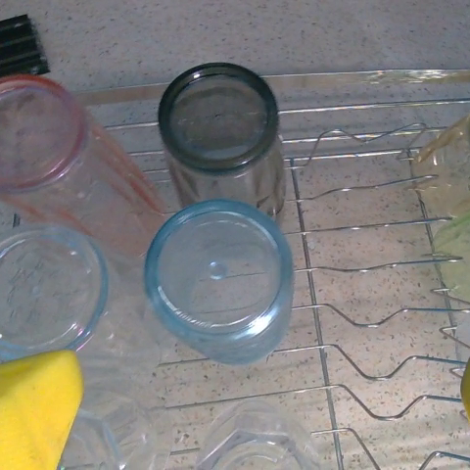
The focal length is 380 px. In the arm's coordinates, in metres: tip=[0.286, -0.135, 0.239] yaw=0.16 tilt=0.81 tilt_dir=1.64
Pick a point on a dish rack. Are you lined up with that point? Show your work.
Dish rack: pixel (367, 366)
Spot straight below the gripper: (246, 368)
Error right in the image ≈ 0.100 m
Error up in the image ≈ 0.002 m
Image right, in the arm's axes = (cos(yaw), sin(yaw)) = (cos(0.16), sin(0.16)) = (0.987, 0.159)
Image up, in the arm's axes = (-sin(yaw), cos(yaw)) = (-0.159, 0.987)
Move = error right × image right + error up × image up = 0.100 × (0.987, 0.159) + 0.002 × (-0.159, 0.987) = (0.098, 0.018) m
Target = tip + move = (0.286, -0.135) + (0.098, 0.018) = (0.384, -0.117) m
Distance to move = √(0.098² + 0.018²) = 0.100 m
Lined up (within 0.02 m)? 0.100 ≥ 0.02, so no
